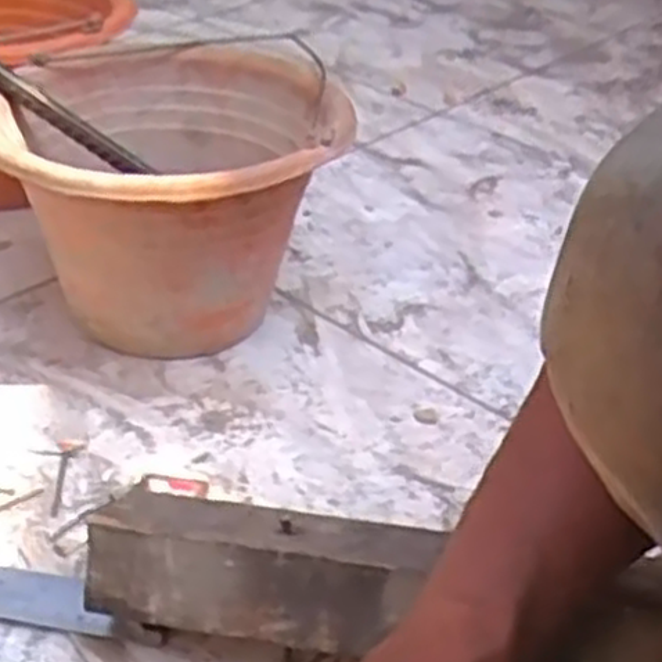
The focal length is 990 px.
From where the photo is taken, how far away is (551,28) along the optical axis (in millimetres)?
1362

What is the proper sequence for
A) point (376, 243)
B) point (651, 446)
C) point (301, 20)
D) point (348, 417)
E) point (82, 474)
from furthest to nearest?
1. point (301, 20)
2. point (376, 243)
3. point (348, 417)
4. point (82, 474)
5. point (651, 446)

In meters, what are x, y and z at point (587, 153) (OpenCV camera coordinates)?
(0.257, -0.177, 1.061)

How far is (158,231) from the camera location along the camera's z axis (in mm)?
624

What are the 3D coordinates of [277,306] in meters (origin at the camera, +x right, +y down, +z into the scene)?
(-0.044, -0.018, 0.782)

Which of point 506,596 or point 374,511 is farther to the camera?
point 374,511

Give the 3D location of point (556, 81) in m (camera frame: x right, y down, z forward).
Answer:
(0.255, -0.285, 1.213)

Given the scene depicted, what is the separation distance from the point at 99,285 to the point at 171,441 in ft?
0.393

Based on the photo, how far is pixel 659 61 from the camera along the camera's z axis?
1.269 metres

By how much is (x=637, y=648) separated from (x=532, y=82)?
0.873 meters

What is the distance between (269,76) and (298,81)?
0.085ft

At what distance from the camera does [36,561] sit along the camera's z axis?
0.540m

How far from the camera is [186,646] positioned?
1.659ft

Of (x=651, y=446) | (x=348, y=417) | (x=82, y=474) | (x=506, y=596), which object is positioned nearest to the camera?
(x=651, y=446)

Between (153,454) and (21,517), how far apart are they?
0.099 m

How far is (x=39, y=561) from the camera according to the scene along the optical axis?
1.777 feet

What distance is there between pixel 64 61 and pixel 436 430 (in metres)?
0.386

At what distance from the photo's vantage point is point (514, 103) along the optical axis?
1.150 m

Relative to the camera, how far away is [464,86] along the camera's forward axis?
1.175m

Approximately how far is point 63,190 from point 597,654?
39.2cm

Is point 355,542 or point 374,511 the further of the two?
point 374,511

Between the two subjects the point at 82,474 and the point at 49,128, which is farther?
the point at 49,128

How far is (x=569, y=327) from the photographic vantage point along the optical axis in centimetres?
26.0
